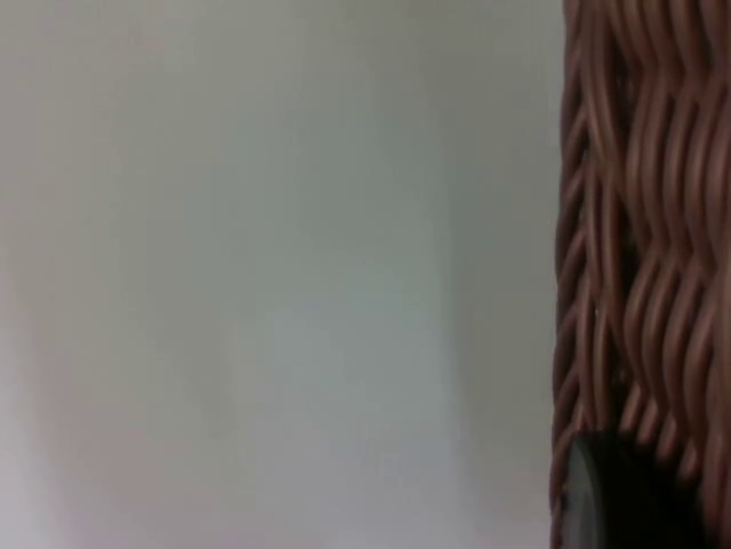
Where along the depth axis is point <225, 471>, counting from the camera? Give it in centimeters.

about 25.3 cm

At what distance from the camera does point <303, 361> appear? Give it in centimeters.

about 26.2 cm

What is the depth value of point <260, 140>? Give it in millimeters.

about 247 mm

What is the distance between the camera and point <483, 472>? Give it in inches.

about 12.0 in

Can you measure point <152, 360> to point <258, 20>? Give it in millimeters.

about 122 mm

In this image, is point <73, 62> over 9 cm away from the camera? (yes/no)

yes

